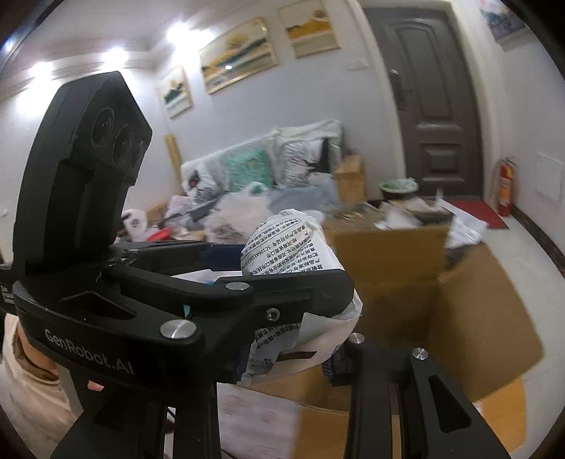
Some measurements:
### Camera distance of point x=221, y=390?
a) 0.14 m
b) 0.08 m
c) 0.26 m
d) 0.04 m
c

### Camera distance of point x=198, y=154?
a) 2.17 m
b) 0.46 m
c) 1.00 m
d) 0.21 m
a

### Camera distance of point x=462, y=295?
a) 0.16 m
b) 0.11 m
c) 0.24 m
a

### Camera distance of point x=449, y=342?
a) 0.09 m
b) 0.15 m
b

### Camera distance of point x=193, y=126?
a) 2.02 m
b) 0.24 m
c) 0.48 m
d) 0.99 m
a

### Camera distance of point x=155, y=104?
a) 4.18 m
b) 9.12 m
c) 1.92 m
c

